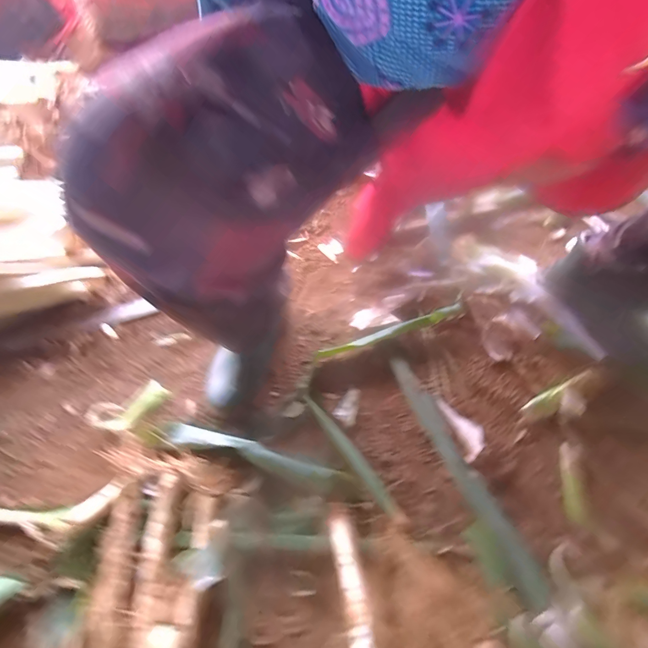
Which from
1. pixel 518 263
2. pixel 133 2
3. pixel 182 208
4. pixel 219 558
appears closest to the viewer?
pixel 182 208

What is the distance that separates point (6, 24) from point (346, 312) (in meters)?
1.440

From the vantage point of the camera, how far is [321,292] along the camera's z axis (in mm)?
656

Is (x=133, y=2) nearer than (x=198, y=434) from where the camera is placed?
No

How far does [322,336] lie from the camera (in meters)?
0.600

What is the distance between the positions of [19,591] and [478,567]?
1.715 ft

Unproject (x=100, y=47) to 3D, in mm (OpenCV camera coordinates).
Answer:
(-754, -930, 1186)

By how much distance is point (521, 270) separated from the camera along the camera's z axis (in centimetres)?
65.2

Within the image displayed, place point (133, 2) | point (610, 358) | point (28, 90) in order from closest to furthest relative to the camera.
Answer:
point (610, 358), point (133, 2), point (28, 90)

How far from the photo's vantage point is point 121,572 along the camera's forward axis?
404 millimetres

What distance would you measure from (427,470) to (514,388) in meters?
0.186

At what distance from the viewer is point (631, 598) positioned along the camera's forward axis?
1.147 feet

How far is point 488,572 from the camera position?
389 millimetres

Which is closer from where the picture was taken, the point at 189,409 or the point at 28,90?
the point at 189,409

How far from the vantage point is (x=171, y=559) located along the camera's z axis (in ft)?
1.357

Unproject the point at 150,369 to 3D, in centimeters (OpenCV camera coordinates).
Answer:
(-27.7, 7.3, 56.2)

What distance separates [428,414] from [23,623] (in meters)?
0.559

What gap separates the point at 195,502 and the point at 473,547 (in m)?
0.340

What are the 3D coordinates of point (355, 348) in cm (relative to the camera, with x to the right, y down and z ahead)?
(5.1, 3.9, 57.0)

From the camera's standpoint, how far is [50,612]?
0.425m

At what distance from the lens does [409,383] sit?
525 millimetres

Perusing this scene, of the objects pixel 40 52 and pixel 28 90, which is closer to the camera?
pixel 40 52

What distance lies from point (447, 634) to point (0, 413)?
67.6 cm
